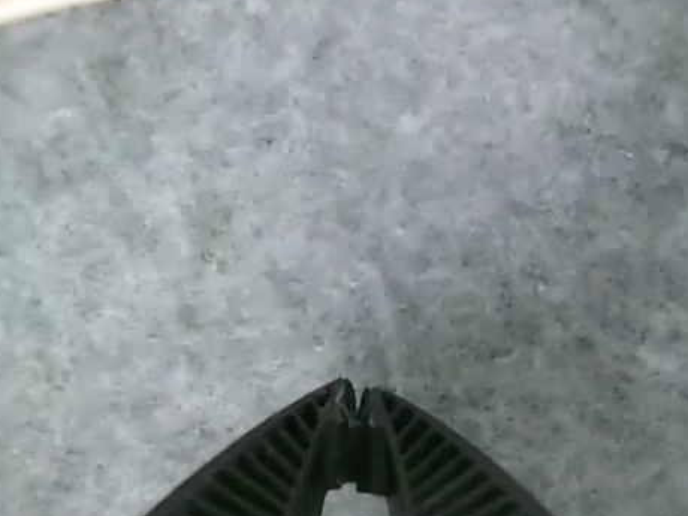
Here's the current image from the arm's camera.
### How far do you reckon the surface at <45, 17> is from the surface at <47, 240>?
A) 0.017 m
B) 0.051 m
C) 0.030 m
B) 0.051 m

### If I'm looking through this camera, how far away is the surface at <45, 17>?
A) 0.727 m
B) 0.160 m
C) 0.342 m
D) 0.075 m
B) 0.160 m

### depth from camera for the surface at <395, 12>
A) 0.080 m
B) 0.145 m
C) 0.264 m
D) 0.480 m
B) 0.145 m

### How far off is the surface at <427, 177> from whoever took this picture?
A) 0.199 m
B) 0.140 m
B) 0.140 m

### Estimate depth: the surface at <84, 316>.
A) 0.326 m
B) 0.032 m
C) 0.151 m
D) 0.070 m
C) 0.151 m

